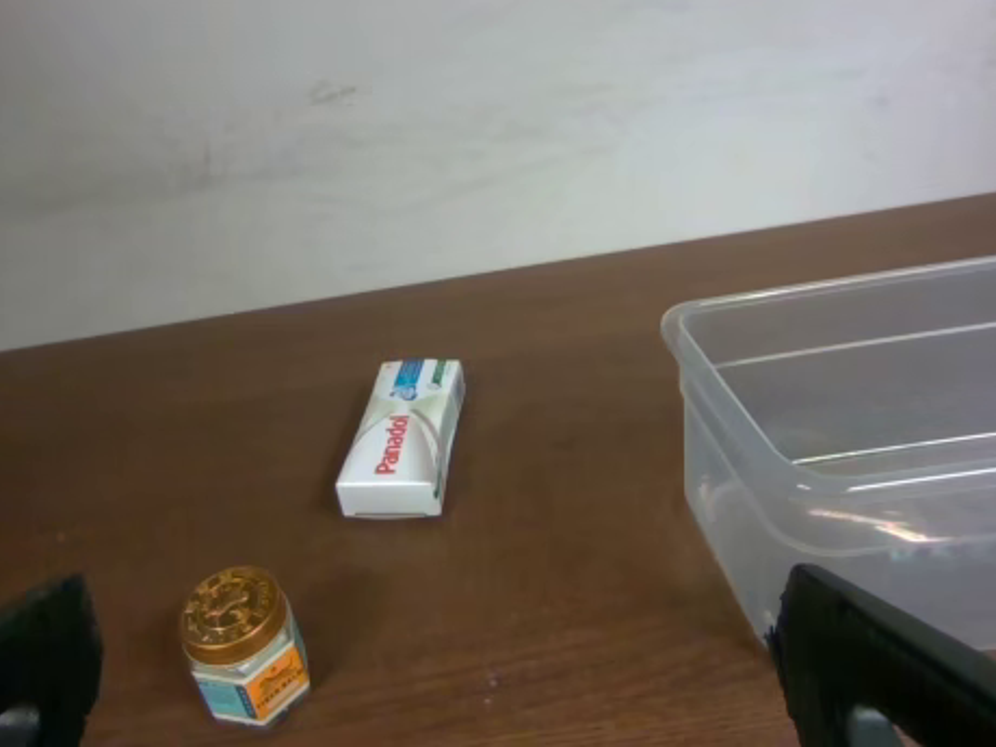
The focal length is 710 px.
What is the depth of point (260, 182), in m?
0.572
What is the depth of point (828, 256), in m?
0.559
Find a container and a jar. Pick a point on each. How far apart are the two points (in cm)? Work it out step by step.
Container: pixel (910, 397), depth ~ 34.0 cm
Jar: pixel (241, 639), depth ~ 24.8 cm
Difference in the image plane ~ 31.0 cm
Depth difference = 34.0 - 24.8 = 9.2 cm
Straight-line distance = sqrt(difference in the image plane**2 + depth difference**2) = sqrt(31.0**2 + 9.2**2) = 32.3 cm
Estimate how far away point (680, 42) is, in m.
0.547
